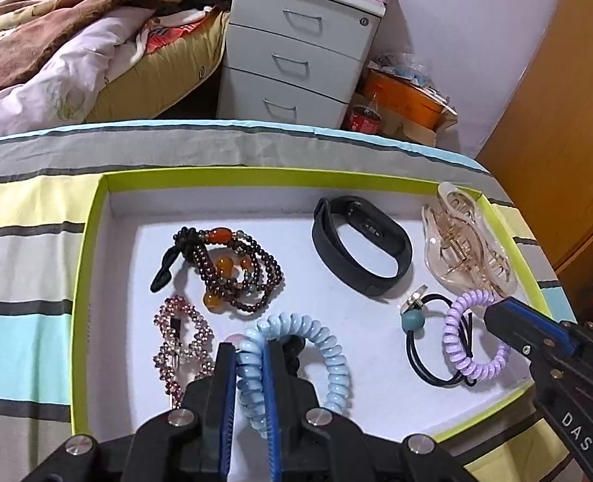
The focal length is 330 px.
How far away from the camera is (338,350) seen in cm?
14.0

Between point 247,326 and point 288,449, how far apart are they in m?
0.089

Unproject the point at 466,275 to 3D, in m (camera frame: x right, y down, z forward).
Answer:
(0.111, 0.020, 0.196)

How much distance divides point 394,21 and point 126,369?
4.464ft

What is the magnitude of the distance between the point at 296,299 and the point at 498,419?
0.153m

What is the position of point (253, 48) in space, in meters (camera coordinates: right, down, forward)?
(-0.100, -0.543, 0.816)

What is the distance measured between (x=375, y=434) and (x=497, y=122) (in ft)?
4.821

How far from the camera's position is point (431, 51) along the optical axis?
1.079m

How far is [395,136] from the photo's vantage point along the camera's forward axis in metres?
1.109

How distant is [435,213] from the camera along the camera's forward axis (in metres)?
0.219

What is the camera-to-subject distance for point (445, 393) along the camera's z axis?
0.160 m

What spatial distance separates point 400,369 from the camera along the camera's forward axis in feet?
0.530

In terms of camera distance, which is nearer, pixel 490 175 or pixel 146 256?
pixel 146 256

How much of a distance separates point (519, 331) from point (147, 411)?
0.187 meters

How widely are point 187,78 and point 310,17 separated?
0.357m

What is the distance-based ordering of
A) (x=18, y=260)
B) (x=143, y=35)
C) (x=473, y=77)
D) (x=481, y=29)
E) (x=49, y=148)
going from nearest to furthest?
1. (x=18, y=260)
2. (x=49, y=148)
3. (x=143, y=35)
4. (x=481, y=29)
5. (x=473, y=77)

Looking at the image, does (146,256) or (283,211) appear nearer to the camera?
(146,256)

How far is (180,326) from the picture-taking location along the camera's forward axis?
141 millimetres

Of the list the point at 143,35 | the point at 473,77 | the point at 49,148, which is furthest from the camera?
the point at 473,77

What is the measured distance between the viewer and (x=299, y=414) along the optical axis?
0.253 feet

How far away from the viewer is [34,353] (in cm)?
11.1

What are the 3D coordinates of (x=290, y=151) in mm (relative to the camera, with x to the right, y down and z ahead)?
(-4, -70, 254)

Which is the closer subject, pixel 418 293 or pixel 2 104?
pixel 418 293
